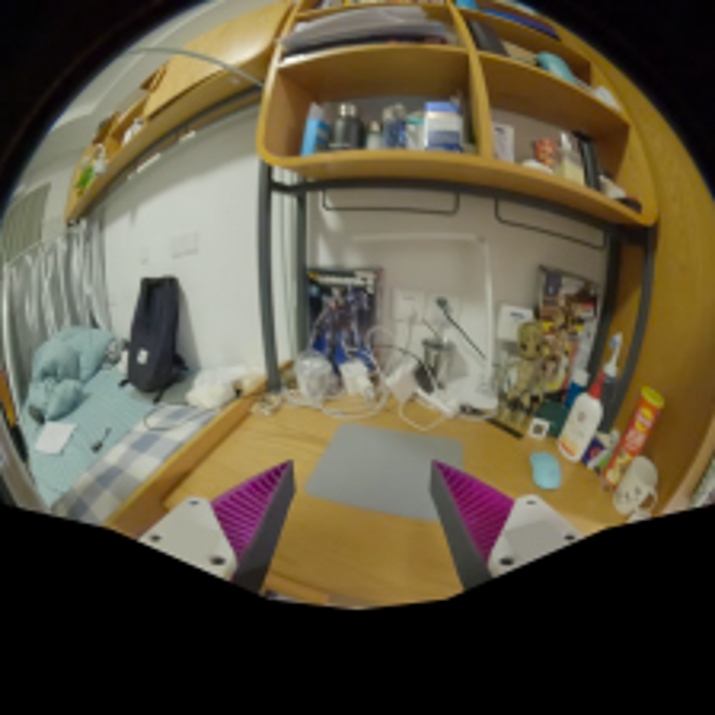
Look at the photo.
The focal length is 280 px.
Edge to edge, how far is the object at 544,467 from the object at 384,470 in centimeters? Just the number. 14
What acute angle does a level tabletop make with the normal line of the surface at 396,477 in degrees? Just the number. 90
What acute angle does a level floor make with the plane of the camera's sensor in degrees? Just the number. 65
